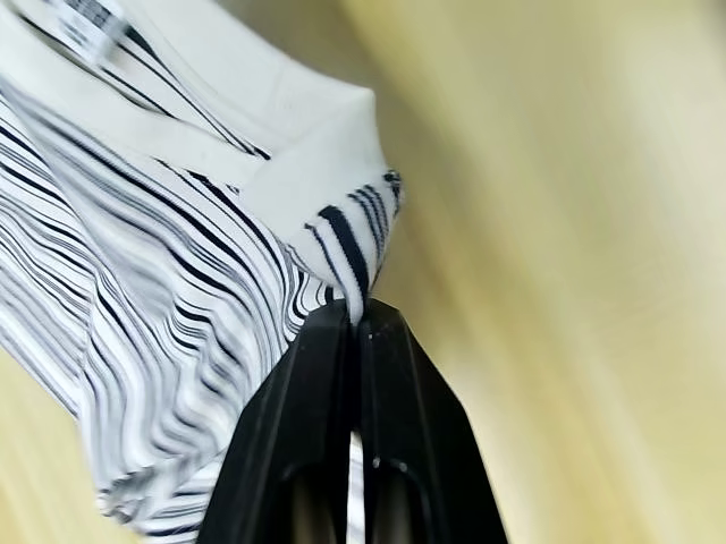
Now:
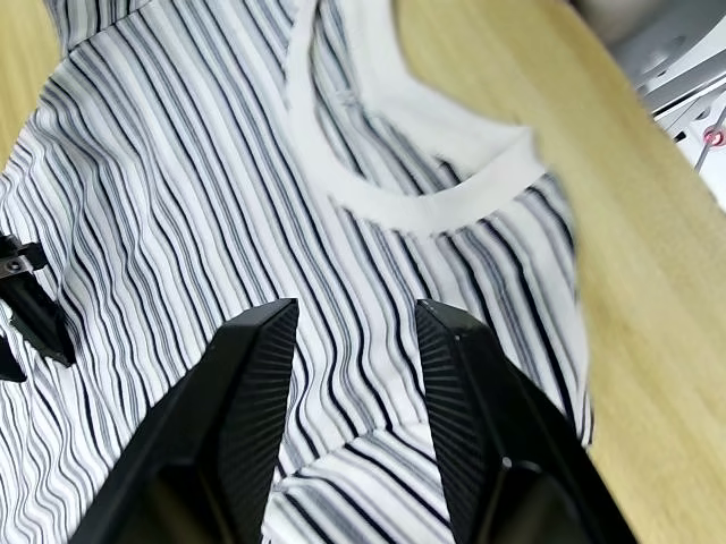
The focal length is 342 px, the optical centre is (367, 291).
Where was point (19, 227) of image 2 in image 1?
out of view
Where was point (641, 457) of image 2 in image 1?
[635, 260]
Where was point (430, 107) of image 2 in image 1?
out of view
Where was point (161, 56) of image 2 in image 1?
out of view
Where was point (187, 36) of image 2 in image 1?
out of view
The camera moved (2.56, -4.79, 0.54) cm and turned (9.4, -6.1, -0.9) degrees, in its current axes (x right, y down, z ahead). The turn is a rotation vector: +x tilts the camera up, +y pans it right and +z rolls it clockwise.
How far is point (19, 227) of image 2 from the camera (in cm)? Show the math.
In image 1: out of view, so can't triangulate
Depth ~ 25.0 cm
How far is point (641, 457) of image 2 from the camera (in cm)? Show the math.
In image 1: (635, 260)
Lens distortion: small
Without the rotation = (635, 260) rotated by (-9.4, 6.1, 0.9) degrees = (699, 321)
Shift in y = 321 - 457 = -136 px
Pixels from centre = 321 - 291 = 30 px
Depth = (focal length * move down - pixels from centre * move ahead) / shift = (342 * (-4.79) - 30 * 0.54) / (-136) = (-1638.18 - 16.2) / (-136) = -1654.38 / (-136) = 12.2 cm
